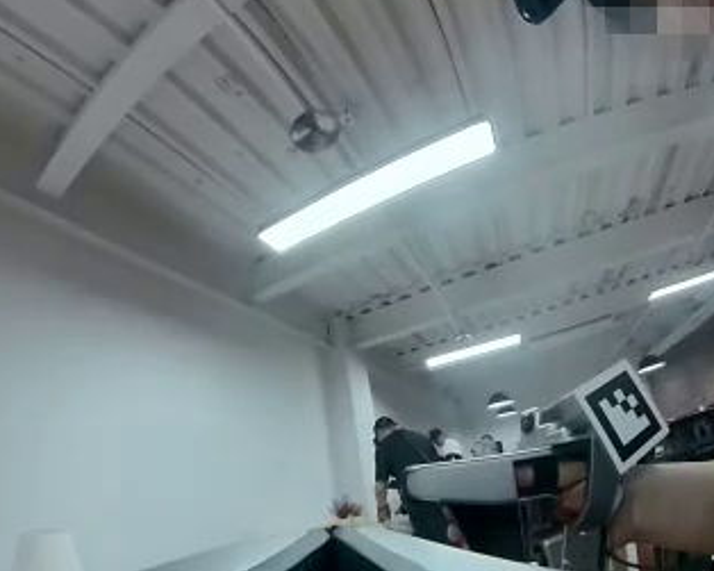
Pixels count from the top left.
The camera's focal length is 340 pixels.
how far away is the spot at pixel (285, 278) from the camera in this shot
Depth: 2.18 m.
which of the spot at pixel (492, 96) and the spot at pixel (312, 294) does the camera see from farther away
The spot at pixel (312, 294) is farther.
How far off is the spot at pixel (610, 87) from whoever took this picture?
Estimated at 1.47 m.
